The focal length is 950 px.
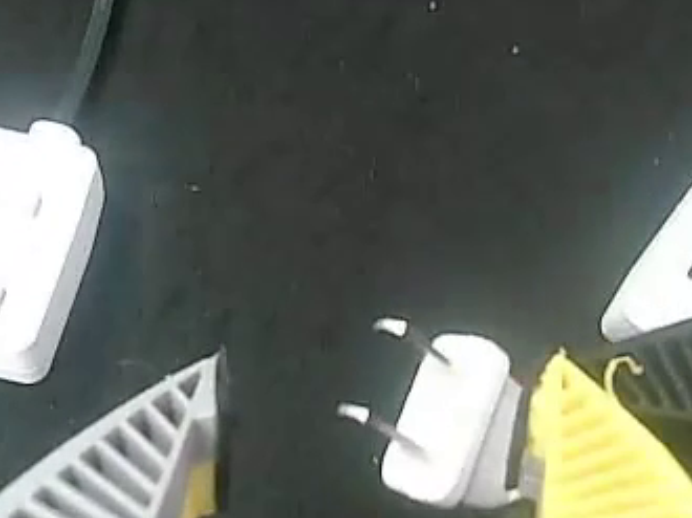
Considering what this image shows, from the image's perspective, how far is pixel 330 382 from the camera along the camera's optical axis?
0.206 meters

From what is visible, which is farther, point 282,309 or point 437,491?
point 282,309

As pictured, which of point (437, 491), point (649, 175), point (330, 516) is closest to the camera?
point (437, 491)

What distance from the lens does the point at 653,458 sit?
0.336 ft

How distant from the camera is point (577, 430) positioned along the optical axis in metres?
0.108

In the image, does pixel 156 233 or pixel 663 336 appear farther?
pixel 156 233

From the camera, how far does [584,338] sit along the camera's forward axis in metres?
0.218

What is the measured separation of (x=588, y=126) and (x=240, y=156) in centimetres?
8.9

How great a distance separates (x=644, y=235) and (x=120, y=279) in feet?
0.406

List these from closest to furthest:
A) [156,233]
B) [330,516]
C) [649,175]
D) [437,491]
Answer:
[437,491] → [330,516] → [156,233] → [649,175]

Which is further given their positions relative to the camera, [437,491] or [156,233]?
[156,233]

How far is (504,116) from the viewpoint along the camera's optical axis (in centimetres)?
24.2

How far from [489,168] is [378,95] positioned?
1.33 inches

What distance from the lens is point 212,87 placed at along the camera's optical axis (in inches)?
9.27

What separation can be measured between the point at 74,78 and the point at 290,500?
11.2cm

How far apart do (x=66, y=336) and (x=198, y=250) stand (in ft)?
0.113

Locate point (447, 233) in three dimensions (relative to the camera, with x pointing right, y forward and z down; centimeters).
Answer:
(2.4, 22.6, -0.6)

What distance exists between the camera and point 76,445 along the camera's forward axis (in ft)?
0.337

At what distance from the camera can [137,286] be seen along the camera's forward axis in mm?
210

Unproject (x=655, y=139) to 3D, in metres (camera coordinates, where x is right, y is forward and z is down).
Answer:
(0.079, 0.244, -0.030)

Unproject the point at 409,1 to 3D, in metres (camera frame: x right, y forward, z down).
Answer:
(0.017, 0.255, -0.069)

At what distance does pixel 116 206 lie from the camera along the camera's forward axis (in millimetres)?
218

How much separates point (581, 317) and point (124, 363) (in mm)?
103
